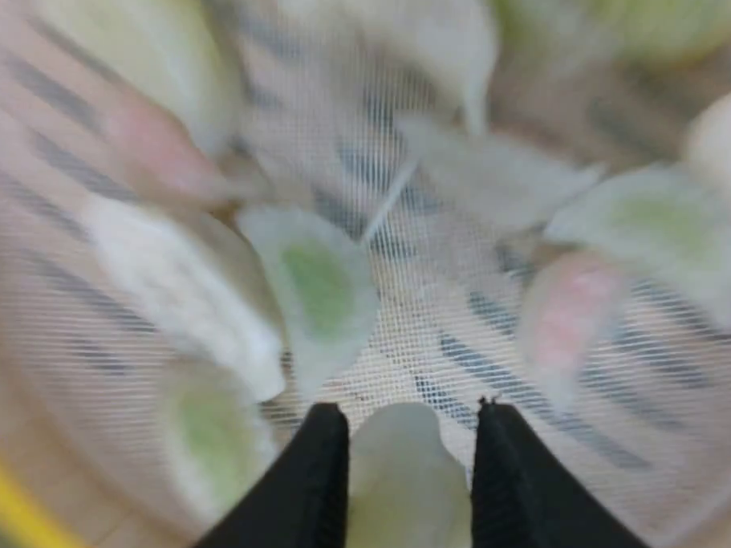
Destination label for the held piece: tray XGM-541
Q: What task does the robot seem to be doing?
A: Picking up or placing dumpling-like pieces
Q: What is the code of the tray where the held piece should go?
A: XGM-541
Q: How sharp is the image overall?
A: Rather blurry, especially toward the edges
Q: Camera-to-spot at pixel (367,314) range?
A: Close to 7.3 inches.
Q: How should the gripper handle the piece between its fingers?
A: Hold it with a light, even squeeze so it doesn't get crushed or slip out.
